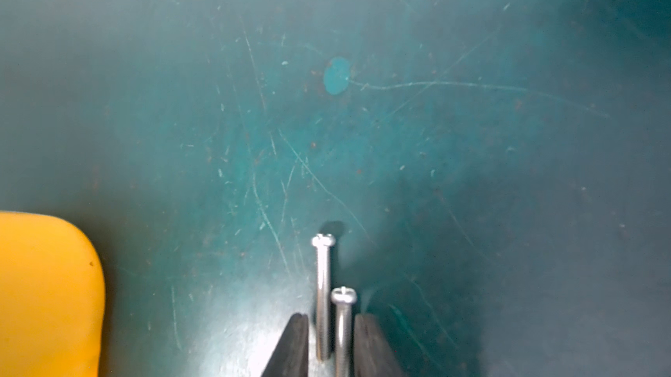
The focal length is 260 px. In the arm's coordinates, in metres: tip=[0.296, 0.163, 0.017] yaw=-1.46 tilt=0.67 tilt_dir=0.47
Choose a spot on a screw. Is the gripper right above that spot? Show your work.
Screw: pixel (323, 242)
Where the gripper would land: (322, 331)
Error right in the picture ≈ 0.001 m
Error up in the picture ≈ 0.030 m
Picture right, in the arm's axes = (cos(yaw), sin(yaw)) = (cos(-1.46), sin(-1.46)) = (0.111, -0.994)
Picture up, in the arm's axes = (-sin(yaw), cos(yaw)) = (0.994, 0.111)
Move = error right × picture right + error up × picture up = 0.001 × (0.111, -0.994) + 0.030 × (0.994, 0.111) = (0.030, 0.002) m
Goal = tip + move = (0.296, 0.163) + (0.030, 0.002) = (0.326, 0.165) m
Distance to move = √(0.030² + 0.002²) = 0.030 m
Lined up (within 0.02 m)? 0.030 ≥ 0.02, so no
